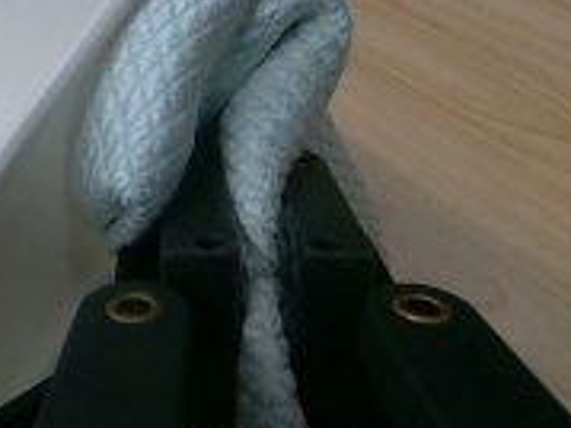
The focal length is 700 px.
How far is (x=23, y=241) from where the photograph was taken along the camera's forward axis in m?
0.08

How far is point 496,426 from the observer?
5.9 cm

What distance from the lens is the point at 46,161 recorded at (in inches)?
3.22

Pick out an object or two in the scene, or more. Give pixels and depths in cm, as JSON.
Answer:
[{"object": "pale quilted cloth", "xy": [218, 81], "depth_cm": 9.9}]

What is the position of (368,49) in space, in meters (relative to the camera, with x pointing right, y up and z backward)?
(0.031, 0.064, -0.273)

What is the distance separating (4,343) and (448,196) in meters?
0.17

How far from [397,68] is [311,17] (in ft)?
0.56

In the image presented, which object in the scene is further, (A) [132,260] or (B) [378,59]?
(B) [378,59]

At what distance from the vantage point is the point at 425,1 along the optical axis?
0.28m

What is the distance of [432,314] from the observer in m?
0.07

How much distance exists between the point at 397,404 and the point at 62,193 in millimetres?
48

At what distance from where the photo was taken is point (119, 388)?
2.35 inches

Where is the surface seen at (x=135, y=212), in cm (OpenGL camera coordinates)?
(-1.9, 0.0, -8.6)

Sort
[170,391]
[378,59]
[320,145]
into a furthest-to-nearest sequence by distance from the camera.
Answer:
[378,59], [320,145], [170,391]

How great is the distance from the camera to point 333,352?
81 millimetres

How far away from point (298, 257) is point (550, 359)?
14.3 centimetres

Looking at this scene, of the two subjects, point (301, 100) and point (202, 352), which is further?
point (301, 100)

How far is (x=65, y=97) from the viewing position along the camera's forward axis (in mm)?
81
